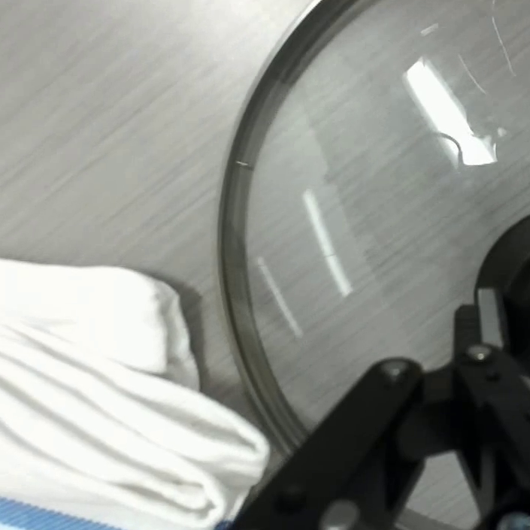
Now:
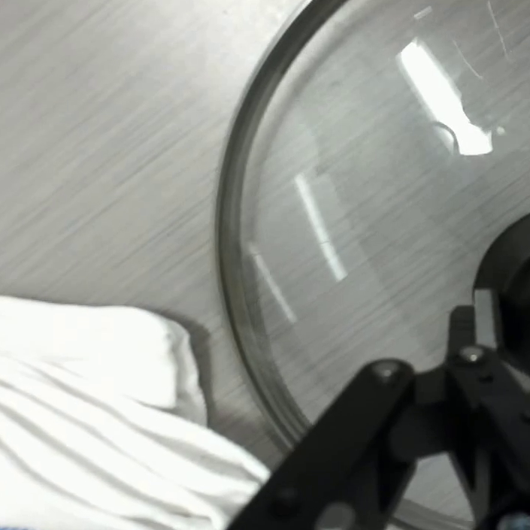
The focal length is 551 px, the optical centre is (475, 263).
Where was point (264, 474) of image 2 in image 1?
[259, 443]
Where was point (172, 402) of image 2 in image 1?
[162, 367]
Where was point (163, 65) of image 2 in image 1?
[148, 10]
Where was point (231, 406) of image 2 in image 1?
[223, 373]
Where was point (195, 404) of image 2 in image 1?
[187, 370]
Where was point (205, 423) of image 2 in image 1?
[197, 389]
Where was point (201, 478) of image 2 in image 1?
[192, 443]
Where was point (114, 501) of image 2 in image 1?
[101, 466]
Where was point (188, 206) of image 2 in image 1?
[177, 162]
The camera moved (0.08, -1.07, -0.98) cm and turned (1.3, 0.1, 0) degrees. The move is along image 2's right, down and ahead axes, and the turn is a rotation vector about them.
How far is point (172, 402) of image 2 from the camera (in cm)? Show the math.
Same point in image 1: (162, 367)
Lens distortion: small
Corrected for the turn = (162, 367) rotated by (-1.3, -0.1, 0) degrees = (159, 380)
Disparity in y = 380 - 402 = -22 px
Pixels from centre = 380 - 263 = 117 px
Depth = (focal length × move down - pixels from centre × move ahead) / disparity = (551 × (-1.07) - 117 × (-0.98)) / (-22) = (-589.57 - (-114.66)) / (-22) = -474.91 / (-22) = 21.6 cm
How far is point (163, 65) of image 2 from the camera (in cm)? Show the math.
Same point in image 1: (148, 10)
Lens distortion: small
Corrected for the turn = (148, 10) rotated by (-1.3, -0.1, 0) degrees = (150, 25)
Disparity in y = 25 - 65 = -40 px
Pixels from centre = 25 - 263 = -238 px
Depth = (focal length × move down - pixels from centre × move ahead) / disparity = (551 × (-1.07) - (-238) × (-0.98)) / (-40) = (-589.57 - 233.24) / (-40) = -822.81 / (-40) = 20.6 cm
